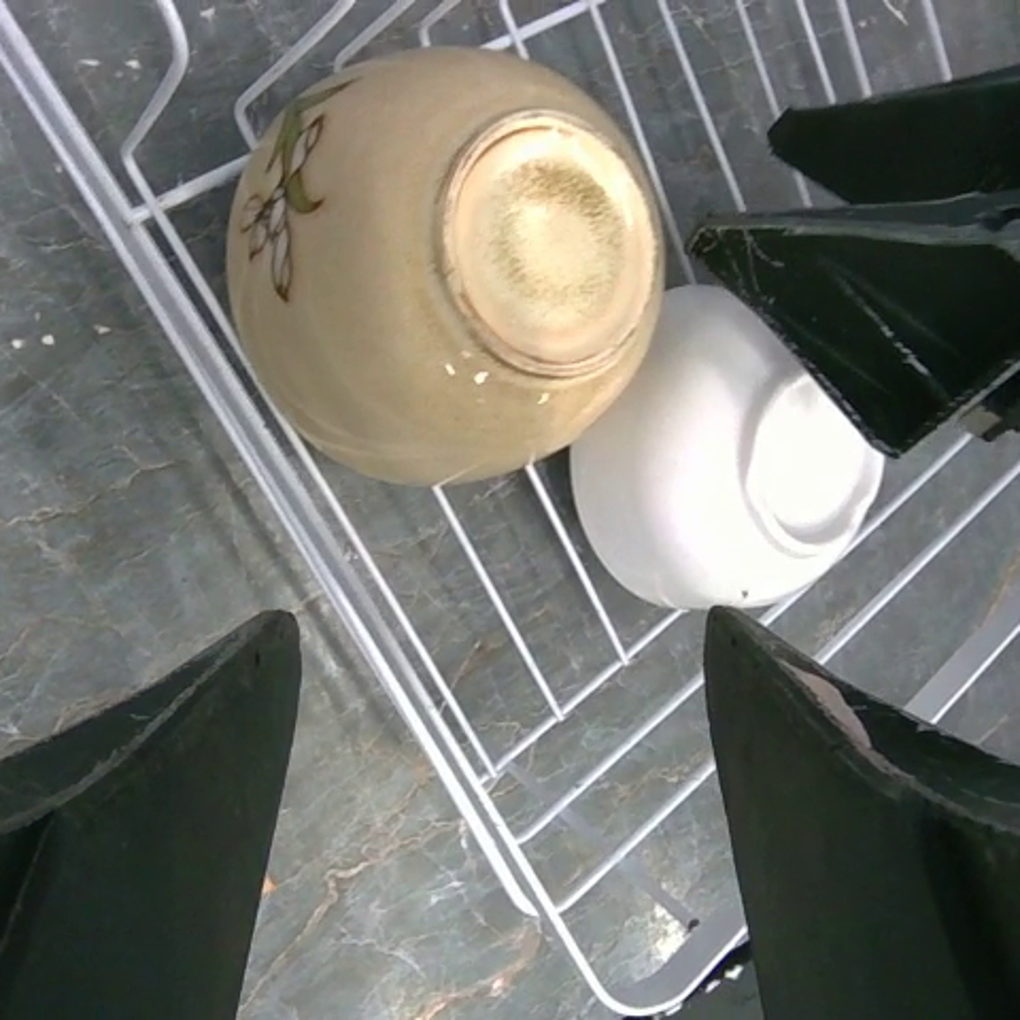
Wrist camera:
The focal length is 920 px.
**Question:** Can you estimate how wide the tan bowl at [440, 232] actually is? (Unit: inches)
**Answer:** ~4.1in.

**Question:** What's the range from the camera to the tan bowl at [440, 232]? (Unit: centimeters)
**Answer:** ~19.4cm.

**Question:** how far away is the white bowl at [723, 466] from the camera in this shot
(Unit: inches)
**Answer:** ~10.4in.

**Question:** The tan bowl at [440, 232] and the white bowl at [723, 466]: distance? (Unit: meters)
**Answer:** ~0.112m.

